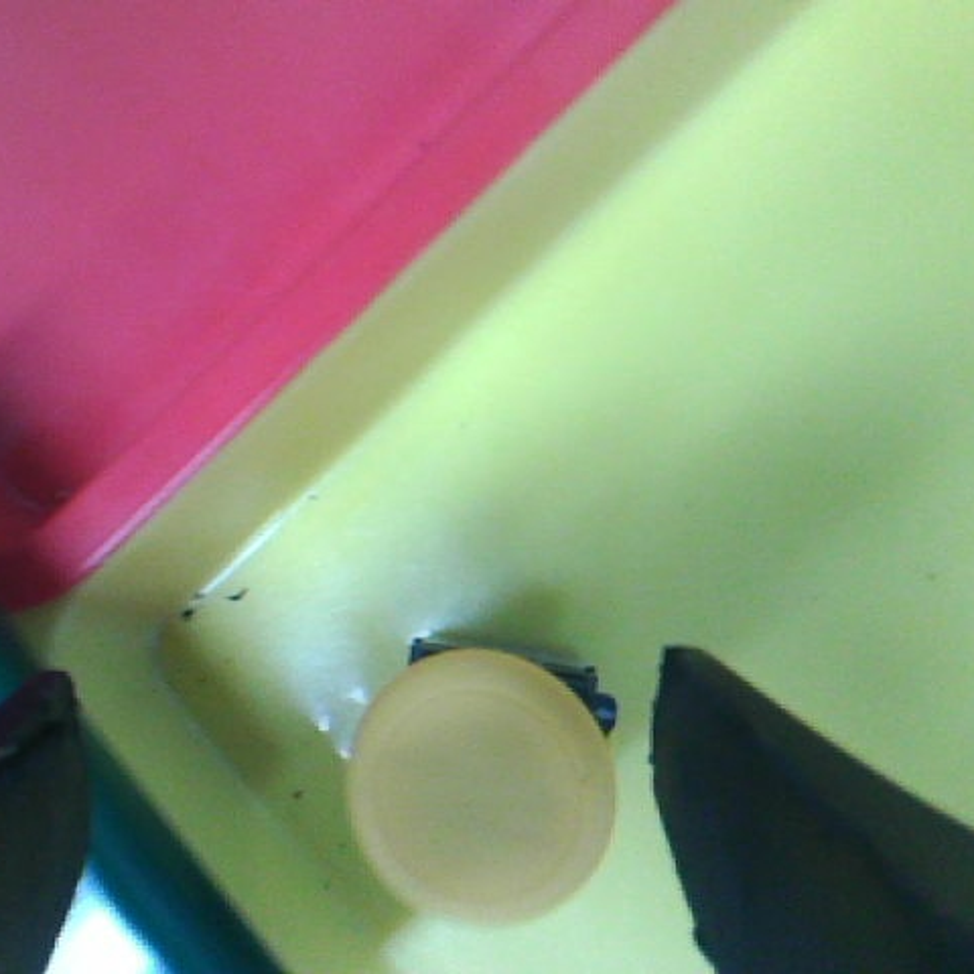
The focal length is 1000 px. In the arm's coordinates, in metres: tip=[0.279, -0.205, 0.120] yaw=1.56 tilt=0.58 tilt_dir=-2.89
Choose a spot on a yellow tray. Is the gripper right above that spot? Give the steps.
Yellow tray: pixel (684, 394)
Where the gripper would land: (416, 723)
Error right in the picture ≈ 0.051 m
Error up in the picture ≈ 0.065 m
Picture right, in the arm's axes = (cos(yaw), sin(yaw)) = (cos(1.56), sin(1.56)) = (0.011, 1.000)
Picture up, in the arm's axes = (-sin(yaw), cos(yaw)) = (-1.000, 0.011)
Move = error right × picture right + error up × picture up = 0.051 × (0.011, 1.000) + 0.065 × (-1.000, 0.011) = (-0.064, 0.052) m
Target = tip + move = (0.279, -0.205) + (-0.064, 0.052) = (0.215, -0.153) m
Length of the move = √((-0.064)² + 0.052²) = 0.082 m
Lined up (within 0.02 m)? 0.082 ≥ 0.02, so no
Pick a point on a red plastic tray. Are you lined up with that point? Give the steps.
Red plastic tray: pixel (59, 232)
Where the gripper would land: (416, 723)
Error right in the picture ≈ -0.093 m
Error up in the picture ≈ 0.116 m
Picture right, in the arm's axes = (cos(yaw), sin(yaw)) = (cos(1.56), sin(1.56)) = (0.011, 1.000)
Picture up, in the arm's axes = (-sin(yaw), cos(yaw)) = (-1.000, 0.011)
Move = error right × picture right + error up × picture up = -0.093 × (0.011, 1.000) + 0.116 × (-1.000, 0.011) = (-0.117, -0.092) m
Target = tip + move = (0.279, -0.205) + (-0.117, -0.092) = (0.162, -0.297) m
Length of the move = √((-0.117)² + (-0.092)²) = 0.149 m
Lined up (within 0.02 m)? 0.149 ≥ 0.02, so no
